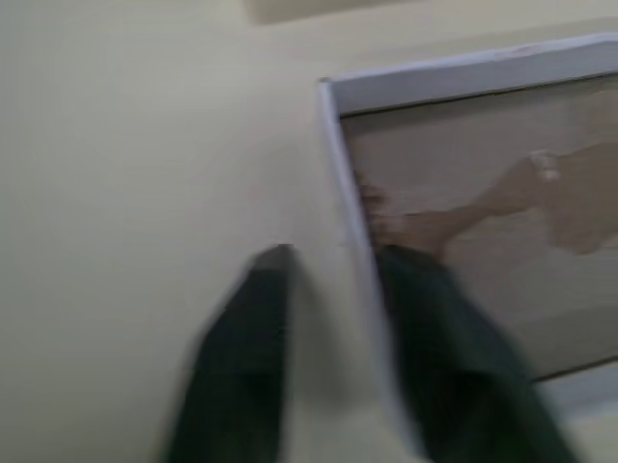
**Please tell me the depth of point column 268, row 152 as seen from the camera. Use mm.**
about 115 millimetres

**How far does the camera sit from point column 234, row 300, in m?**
about 0.075 metres

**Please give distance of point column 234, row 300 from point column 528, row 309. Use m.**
about 0.077 metres

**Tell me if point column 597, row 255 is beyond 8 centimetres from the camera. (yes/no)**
yes

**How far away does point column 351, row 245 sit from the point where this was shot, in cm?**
about 8.9 centimetres

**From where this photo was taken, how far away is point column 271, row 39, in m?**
about 0.128 metres

